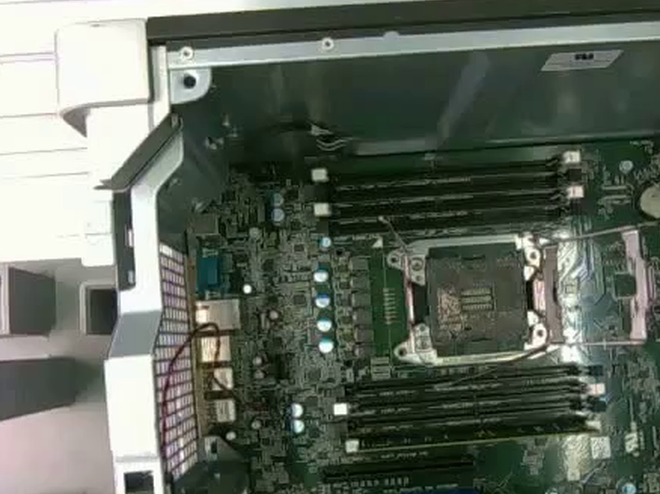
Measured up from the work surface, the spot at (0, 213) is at 0.0 centimetres.
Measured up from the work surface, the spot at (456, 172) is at 2.0 centimetres.
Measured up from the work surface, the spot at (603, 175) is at 1.8 centimetres.
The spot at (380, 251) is 1.6 centimetres above the work surface.
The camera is 37.2 centimetres above the work surface.
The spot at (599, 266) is 1.6 centimetres above the work surface.
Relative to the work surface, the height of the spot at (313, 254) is 1.6 centimetres.
